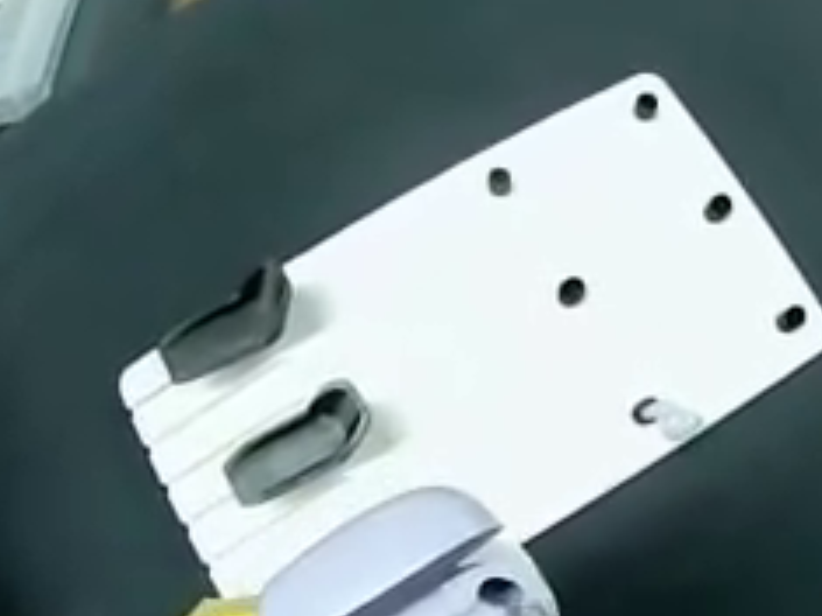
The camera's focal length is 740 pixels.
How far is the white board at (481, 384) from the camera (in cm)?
32.8
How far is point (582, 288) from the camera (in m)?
0.311
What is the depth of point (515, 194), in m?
0.324
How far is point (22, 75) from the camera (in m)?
0.425
